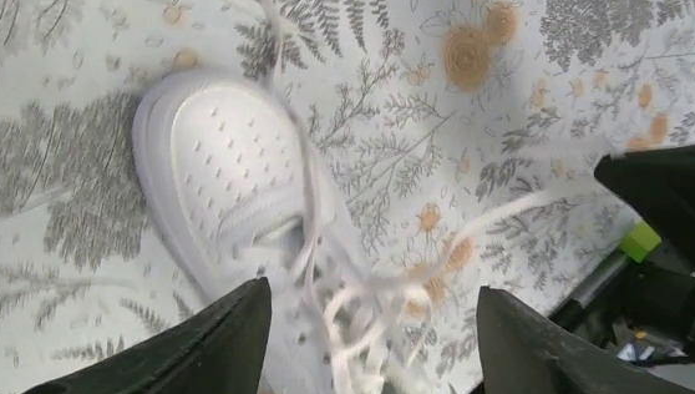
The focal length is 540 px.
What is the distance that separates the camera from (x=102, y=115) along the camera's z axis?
11.44 inches

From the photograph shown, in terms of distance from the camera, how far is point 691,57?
20.21 inches

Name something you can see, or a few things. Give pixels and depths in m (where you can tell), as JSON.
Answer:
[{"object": "free lace", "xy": [270, 15]}, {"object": "shoe", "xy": [239, 177], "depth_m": 0.263}]

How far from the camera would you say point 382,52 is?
0.360 m

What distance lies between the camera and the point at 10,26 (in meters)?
0.269

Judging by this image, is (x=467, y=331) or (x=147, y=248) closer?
(x=147, y=248)

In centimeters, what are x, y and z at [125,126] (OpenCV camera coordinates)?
(-11.8, -3.7, 29.6)

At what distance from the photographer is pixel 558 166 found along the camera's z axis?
0.447 meters

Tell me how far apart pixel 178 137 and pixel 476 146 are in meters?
0.229

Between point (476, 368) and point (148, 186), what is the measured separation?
29.7 cm

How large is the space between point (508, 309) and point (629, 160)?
0.202 meters

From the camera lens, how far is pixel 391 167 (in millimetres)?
373

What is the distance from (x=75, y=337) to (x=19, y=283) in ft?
0.131

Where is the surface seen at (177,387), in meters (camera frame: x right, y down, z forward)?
(-0.026, 0.029, 0.082)

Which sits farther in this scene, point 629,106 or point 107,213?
point 629,106

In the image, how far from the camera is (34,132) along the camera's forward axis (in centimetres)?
27.8

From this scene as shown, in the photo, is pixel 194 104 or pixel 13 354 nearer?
pixel 194 104

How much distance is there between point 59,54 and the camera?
279 millimetres
